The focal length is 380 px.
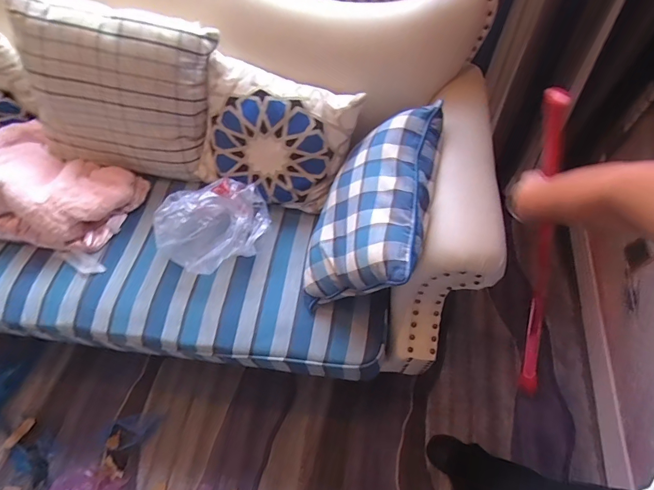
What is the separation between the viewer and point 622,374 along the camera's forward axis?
103.8 centimetres

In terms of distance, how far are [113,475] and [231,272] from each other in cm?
72.4

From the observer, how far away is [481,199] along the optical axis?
861 millimetres

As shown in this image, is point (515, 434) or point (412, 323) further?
point (515, 434)

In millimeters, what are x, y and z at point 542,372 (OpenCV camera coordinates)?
(704, 416, 1186)

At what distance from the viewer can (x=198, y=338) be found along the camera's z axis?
937 millimetres

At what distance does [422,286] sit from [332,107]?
1.594 ft

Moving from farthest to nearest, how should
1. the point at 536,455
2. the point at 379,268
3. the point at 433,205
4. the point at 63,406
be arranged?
the point at 63,406 → the point at 536,455 → the point at 433,205 → the point at 379,268

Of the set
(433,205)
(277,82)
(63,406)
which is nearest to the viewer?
(433,205)

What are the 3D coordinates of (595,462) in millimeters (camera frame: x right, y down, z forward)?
(781, 633, 1042)

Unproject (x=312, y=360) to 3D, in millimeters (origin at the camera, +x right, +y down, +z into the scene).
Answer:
(-32, 277, 915)

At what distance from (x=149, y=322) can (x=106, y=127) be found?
50.0 cm

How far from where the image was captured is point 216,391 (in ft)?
4.09

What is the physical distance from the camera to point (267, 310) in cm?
96.8

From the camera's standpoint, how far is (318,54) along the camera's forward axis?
1117 mm

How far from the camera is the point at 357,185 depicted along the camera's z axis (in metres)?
0.88

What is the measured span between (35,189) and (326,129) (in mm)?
709

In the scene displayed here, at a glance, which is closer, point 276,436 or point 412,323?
point 412,323

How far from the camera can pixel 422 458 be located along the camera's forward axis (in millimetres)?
1111

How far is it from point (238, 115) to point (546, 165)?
109.5 cm

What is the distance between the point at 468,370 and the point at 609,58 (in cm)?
101.9

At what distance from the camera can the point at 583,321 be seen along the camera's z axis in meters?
1.19

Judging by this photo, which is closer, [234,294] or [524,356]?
[234,294]
